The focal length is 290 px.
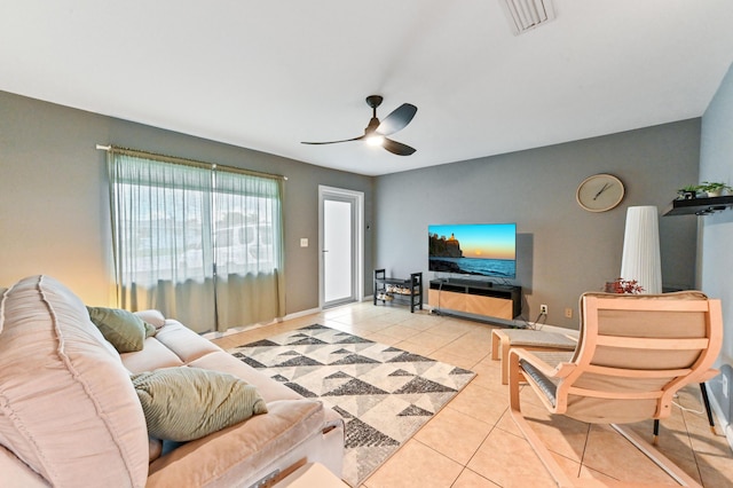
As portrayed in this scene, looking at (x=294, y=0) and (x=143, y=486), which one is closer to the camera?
(x=143, y=486)

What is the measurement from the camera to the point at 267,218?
4.02 metres

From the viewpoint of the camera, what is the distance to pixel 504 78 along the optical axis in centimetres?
218

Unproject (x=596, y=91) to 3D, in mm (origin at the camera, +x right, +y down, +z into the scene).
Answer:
(1843, -1227, 2355)

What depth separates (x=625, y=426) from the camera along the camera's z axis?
192cm

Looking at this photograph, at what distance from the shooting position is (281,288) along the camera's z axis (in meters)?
4.16

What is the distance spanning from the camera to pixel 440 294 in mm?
4422

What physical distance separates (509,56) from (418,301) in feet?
12.7

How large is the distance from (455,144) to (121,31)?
128 inches

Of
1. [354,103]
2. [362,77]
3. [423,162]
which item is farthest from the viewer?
[423,162]

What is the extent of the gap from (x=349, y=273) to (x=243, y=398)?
14.4 ft

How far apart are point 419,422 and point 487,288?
2.47 metres

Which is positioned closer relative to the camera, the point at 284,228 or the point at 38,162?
the point at 38,162

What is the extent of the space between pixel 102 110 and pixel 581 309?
402 cm

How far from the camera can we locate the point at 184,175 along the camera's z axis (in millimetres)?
3275

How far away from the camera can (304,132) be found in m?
3.25

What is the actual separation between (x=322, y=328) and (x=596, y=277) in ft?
11.2

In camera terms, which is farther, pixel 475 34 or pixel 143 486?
pixel 475 34

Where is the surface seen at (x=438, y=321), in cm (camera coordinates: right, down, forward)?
(104, 112, 425)

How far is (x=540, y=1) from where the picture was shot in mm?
1458

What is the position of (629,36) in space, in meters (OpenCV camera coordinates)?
(1.55, -1.22, 1.73)

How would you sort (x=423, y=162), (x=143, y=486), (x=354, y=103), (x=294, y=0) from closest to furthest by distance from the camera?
(x=143, y=486), (x=294, y=0), (x=354, y=103), (x=423, y=162)

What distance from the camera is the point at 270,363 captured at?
288 cm
